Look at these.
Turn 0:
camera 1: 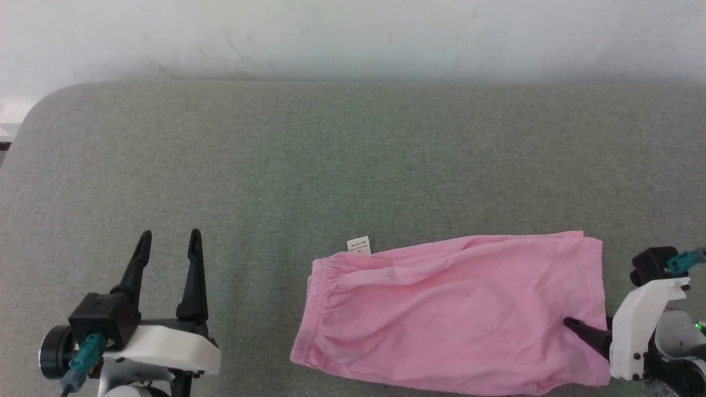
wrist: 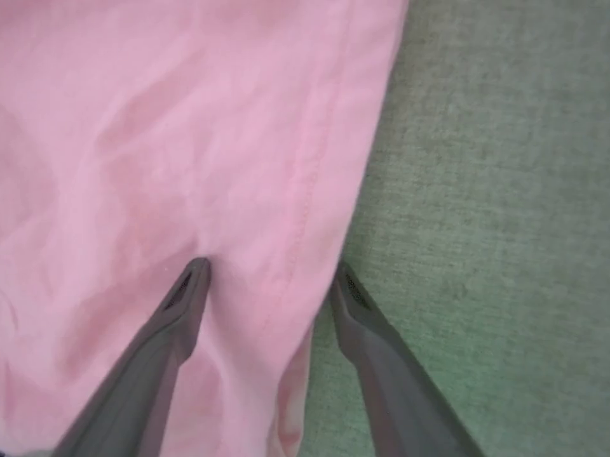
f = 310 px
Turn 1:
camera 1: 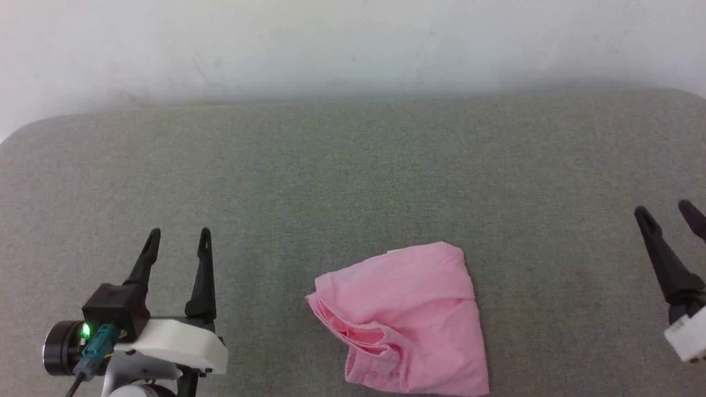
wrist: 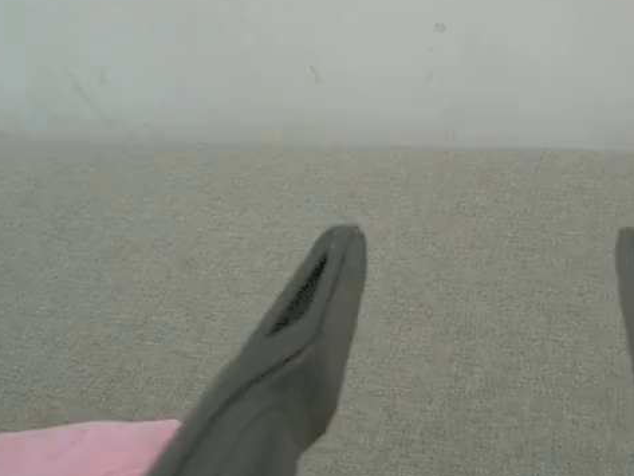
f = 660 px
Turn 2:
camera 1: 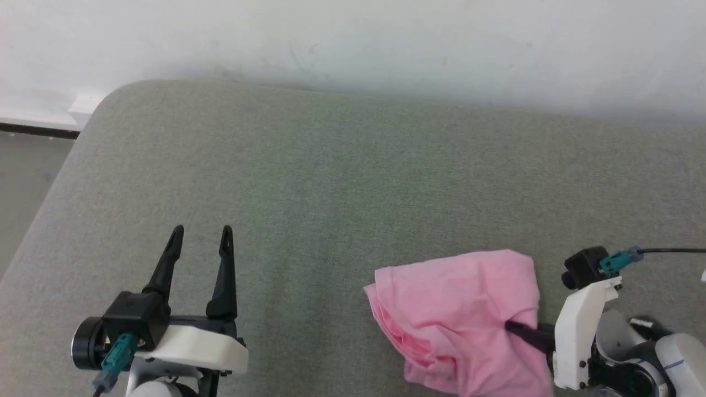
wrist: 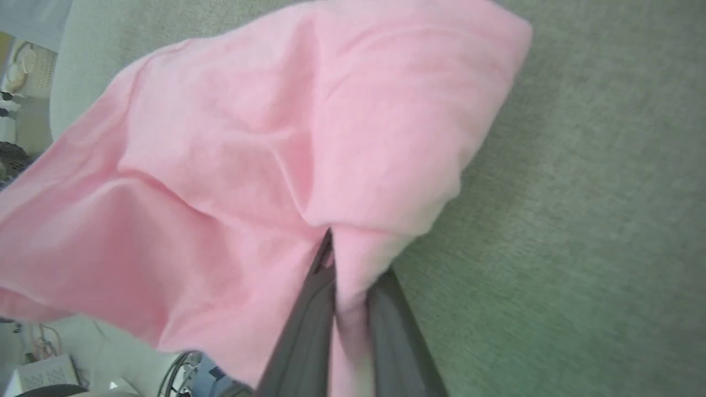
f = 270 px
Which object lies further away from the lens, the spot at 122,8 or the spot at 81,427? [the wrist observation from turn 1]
The spot at 122,8 is further.

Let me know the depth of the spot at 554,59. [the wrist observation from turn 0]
Close to 85 millimeters.

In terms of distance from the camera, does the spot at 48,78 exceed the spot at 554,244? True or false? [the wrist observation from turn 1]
true

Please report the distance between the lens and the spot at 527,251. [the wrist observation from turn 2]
98 millimeters from the camera.

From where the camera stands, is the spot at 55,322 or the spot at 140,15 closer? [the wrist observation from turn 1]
The spot at 55,322 is closest.

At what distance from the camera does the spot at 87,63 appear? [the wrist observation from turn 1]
713 millimeters.

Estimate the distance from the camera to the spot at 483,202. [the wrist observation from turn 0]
Roughly 88 millimeters.

